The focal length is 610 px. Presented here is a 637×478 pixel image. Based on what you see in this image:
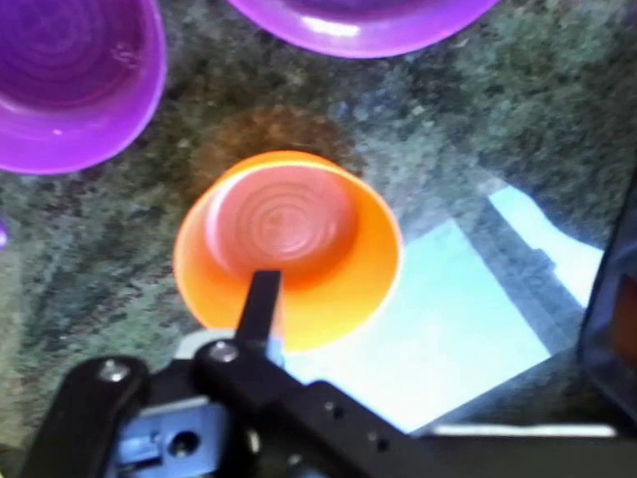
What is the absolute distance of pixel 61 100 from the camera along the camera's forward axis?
0.313 meters

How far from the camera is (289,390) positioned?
9.8 centimetres

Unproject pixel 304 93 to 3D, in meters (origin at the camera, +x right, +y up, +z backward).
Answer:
(-0.008, 0.079, -0.330)

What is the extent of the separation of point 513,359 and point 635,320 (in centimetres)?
31.2

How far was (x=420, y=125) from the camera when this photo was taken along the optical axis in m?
0.348

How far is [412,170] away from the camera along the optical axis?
36.1 centimetres

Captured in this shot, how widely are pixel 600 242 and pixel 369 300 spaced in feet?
0.553

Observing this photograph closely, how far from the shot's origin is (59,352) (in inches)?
15.42

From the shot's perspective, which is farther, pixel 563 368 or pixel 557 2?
pixel 563 368

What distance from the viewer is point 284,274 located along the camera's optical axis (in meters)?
0.380

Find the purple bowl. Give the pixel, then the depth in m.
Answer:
(42,26), 0.296 m

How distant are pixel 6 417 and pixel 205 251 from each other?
0.627 feet

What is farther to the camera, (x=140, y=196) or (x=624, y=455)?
(x=140, y=196)

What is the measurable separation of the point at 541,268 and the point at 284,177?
18.9cm

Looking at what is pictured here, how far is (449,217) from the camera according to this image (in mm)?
380

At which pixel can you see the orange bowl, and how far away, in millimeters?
[334,295], 373 millimeters

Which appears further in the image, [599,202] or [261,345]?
[599,202]

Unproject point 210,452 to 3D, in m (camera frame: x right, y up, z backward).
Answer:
(-0.020, -0.040, -0.116)

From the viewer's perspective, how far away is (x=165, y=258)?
368 millimetres
